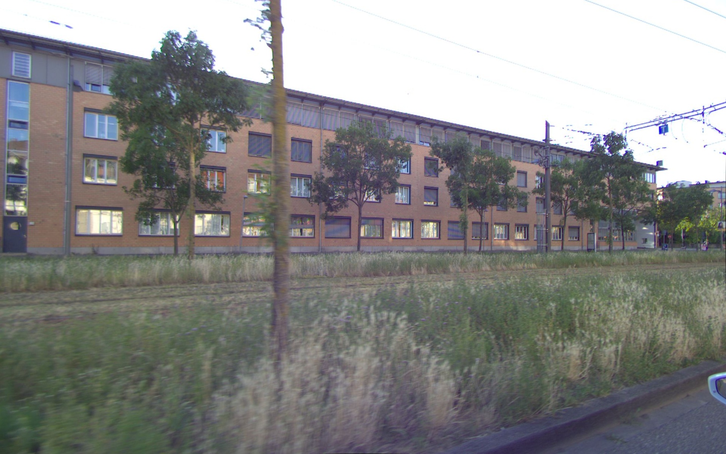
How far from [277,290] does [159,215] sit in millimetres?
25041

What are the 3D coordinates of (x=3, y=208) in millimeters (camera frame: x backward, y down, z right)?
(-24165, -1324, -23538)

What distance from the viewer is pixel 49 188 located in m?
25.2

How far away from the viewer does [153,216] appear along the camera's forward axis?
77.4ft

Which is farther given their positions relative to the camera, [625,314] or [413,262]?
[413,262]

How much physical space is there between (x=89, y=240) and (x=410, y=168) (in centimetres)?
2872

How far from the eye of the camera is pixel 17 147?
81.2ft

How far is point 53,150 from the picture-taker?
2532cm

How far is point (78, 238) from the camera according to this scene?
2597cm

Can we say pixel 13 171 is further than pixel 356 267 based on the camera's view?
Yes

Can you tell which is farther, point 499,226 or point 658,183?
point 658,183

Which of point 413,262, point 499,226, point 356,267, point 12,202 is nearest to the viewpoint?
point 356,267

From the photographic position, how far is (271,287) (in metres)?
8.85

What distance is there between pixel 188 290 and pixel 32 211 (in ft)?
81.4

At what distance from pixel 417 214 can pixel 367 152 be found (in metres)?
11.6

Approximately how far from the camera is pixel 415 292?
5.89 meters

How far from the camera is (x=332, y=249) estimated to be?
1458 cm

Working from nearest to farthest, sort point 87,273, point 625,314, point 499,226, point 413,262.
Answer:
point 625,314 → point 87,273 → point 413,262 → point 499,226

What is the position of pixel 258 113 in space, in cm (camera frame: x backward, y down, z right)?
(-303, -91, -87)

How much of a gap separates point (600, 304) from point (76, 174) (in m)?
31.7

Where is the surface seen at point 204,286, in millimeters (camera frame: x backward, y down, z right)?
(-8744, 1286, -3783)

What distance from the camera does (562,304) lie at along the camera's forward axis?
5218 mm

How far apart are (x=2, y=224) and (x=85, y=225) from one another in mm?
4356
